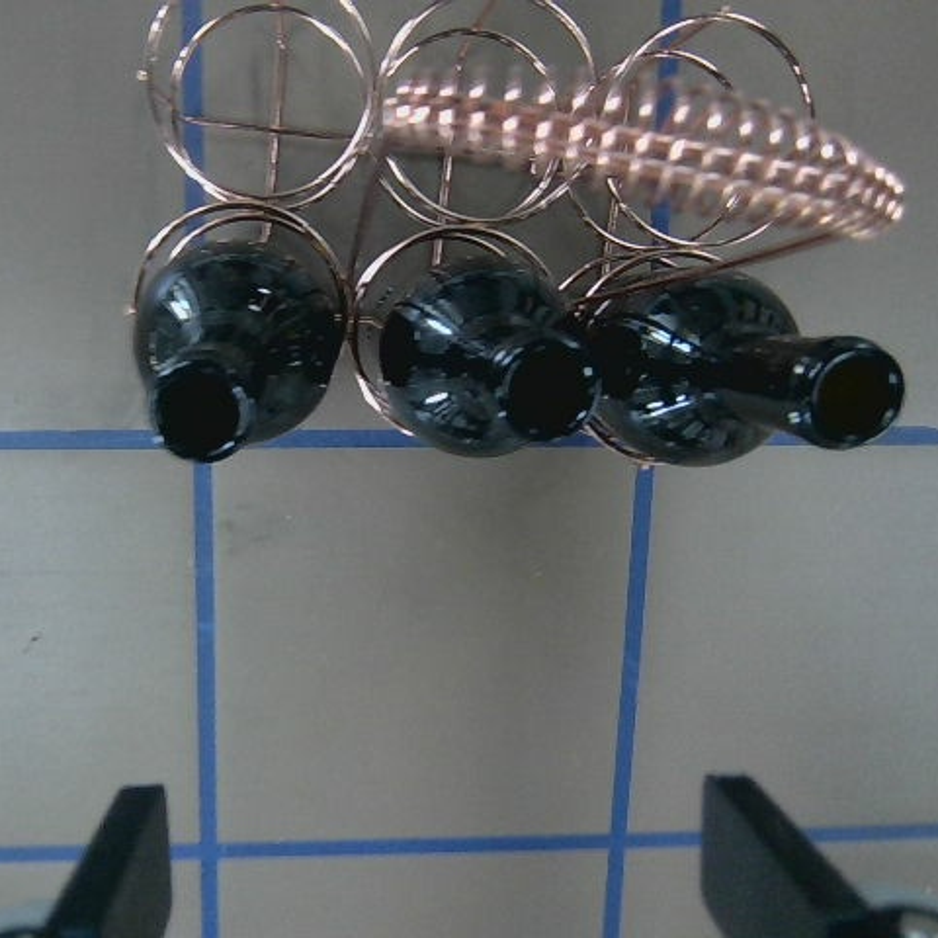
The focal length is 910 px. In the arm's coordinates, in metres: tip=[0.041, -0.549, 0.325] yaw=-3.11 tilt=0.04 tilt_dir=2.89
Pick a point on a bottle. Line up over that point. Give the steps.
Bottle: pixel (712, 370)
Where the gripper would land: (359, 501)
Offset right in the image ~ 0.109 m
Offset up in the image ~ 0.070 m
Image right, in the arm's axes = (cos(yaw), sin(yaw)) = (cos(-3.11), sin(-3.11)) = (-1.000, -0.032)
Image up, in the arm's axes = (-sin(yaw), cos(yaw)) = (0.032, -1.000)
Move = offset right * image right + offset up * image up = 0.109 * (-1.000, -0.032) + 0.070 * (0.032, -1.000) = (-0.107, -0.073) m
Target = tip + move = (0.041, -0.549) + (-0.107, -0.073) = (-0.066, -0.622) m
Length of the move = sqrt((-0.107)**2 + (-0.073)**2) = 0.130 m
Already lined up (within 0.02 m)? 0.130 >= 0.02, so no
